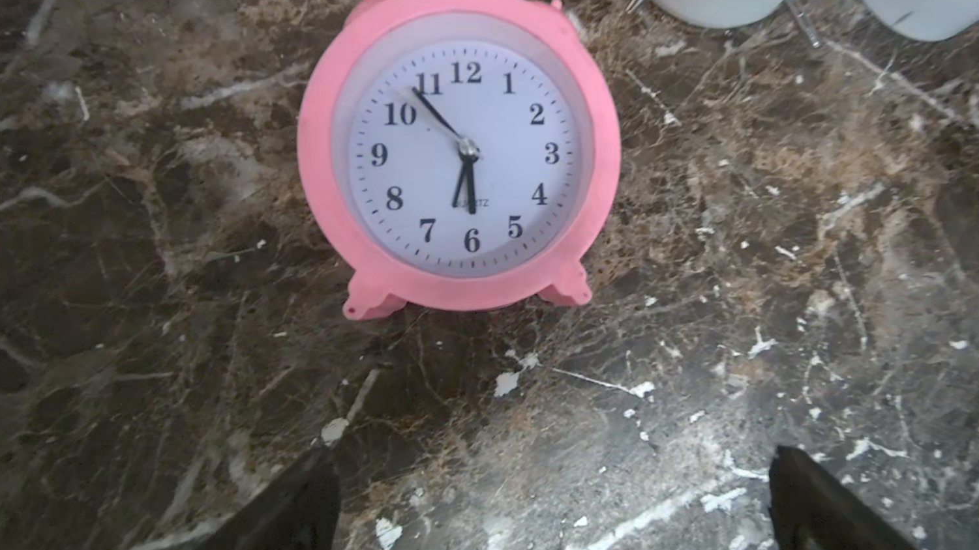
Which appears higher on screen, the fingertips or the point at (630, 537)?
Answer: the fingertips
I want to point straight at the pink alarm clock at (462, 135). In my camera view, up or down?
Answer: up
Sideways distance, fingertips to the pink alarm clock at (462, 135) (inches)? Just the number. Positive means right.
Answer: -1.3
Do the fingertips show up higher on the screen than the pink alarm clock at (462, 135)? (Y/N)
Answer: N
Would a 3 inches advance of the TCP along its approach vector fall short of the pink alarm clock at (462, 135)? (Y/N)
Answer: Y
